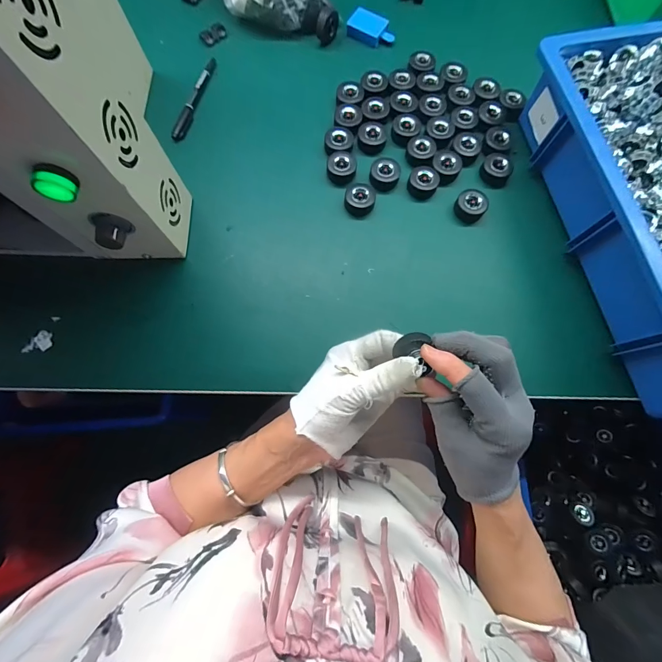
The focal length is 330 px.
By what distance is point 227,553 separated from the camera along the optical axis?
0.841 feet

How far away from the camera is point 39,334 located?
36.7 cm

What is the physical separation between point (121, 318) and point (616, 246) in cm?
54.2

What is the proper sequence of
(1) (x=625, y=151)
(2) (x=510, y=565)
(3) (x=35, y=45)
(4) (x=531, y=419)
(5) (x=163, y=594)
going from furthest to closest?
1. (1) (x=625, y=151)
2. (2) (x=510, y=565)
3. (4) (x=531, y=419)
4. (5) (x=163, y=594)
5. (3) (x=35, y=45)

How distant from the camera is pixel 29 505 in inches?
29.24

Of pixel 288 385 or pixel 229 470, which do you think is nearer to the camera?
pixel 229 470

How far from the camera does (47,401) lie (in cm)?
82.2

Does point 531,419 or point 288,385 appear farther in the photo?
point 288,385

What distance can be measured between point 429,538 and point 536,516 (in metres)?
0.27

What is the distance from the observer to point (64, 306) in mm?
381

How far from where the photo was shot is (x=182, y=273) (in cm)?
39.4

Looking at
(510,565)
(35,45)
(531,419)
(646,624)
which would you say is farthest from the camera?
(646,624)

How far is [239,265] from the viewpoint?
15.59 inches

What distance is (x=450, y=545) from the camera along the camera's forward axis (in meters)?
0.44

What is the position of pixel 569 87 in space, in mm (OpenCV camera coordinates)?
(256, -262, 355)

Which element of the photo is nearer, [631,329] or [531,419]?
[531,419]

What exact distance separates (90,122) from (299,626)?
0.37 metres

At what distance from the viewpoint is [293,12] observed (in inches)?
18.14

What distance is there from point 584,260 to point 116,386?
547mm

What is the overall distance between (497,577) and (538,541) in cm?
5.4

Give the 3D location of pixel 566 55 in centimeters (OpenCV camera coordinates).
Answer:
(26.3, -30.7, 36.9)

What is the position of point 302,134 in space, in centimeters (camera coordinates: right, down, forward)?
(-4.1, -28.5, 48.1)

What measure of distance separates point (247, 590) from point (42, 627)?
0.12 metres
